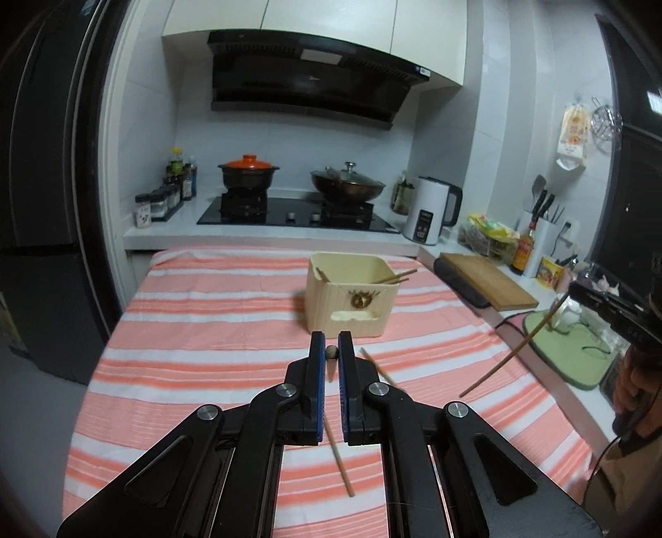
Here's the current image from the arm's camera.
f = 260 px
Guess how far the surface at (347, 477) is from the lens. Its depth is about 24.1 centimeters.
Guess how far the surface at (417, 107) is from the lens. Its depth is about 115.2 centimeters.
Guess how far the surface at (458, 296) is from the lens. Its depth is about 67.2 centimeters.
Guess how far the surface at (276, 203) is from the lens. Its depth is about 107.7 centimeters.
